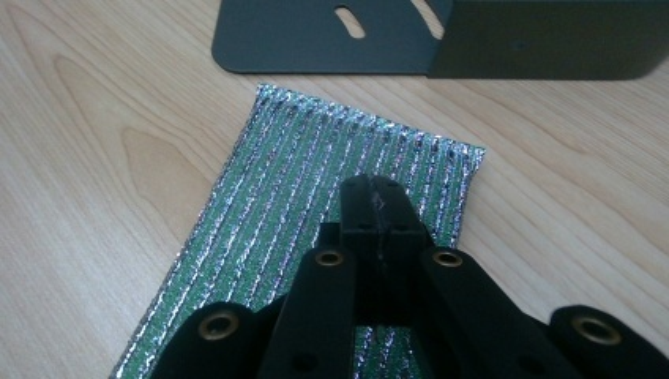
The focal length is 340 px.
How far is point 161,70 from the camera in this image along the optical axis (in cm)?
16.0

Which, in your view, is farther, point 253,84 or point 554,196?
point 253,84

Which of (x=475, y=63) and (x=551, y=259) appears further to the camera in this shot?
(x=475, y=63)

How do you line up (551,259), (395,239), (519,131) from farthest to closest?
1. (519,131)
2. (551,259)
3. (395,239)

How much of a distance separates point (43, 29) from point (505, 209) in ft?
0.76

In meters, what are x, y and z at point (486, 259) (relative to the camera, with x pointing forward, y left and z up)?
(0.125, -0.056, -0.026)

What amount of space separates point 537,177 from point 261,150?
0.11 m

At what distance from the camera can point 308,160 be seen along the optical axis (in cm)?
12.6

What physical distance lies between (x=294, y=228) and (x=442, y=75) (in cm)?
10.4

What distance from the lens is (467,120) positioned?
0.495 ft

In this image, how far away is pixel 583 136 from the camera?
149 millimetres

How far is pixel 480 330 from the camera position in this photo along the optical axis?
0.173 feet

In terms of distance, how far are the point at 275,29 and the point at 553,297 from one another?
0.17m

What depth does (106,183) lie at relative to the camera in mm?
135

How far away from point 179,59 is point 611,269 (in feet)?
0.66

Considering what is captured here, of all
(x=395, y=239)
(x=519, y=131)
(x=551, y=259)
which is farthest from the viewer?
(x=519, y=131)

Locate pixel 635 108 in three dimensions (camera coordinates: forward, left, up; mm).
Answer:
(156, -138, 37)

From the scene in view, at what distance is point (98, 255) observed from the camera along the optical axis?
0.12 metres

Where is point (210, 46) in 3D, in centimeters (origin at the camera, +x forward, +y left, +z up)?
(16.7, 6.0, 7.0)

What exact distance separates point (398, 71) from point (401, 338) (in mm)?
118

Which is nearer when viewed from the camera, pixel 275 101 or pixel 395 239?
pixel 395 239

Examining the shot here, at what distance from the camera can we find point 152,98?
15.3cm

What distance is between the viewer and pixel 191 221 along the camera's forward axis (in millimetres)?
129
